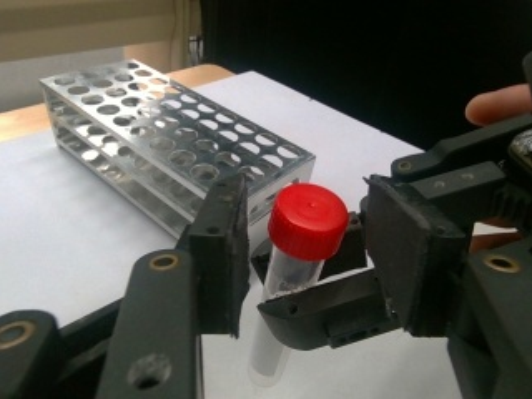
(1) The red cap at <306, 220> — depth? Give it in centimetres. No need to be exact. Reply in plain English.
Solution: The distance from the camera to the red cap at <306, 220> is 9 cm.
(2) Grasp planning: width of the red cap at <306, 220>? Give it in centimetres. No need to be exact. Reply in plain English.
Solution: The red cap at <306, 220> measures 2 cm across.
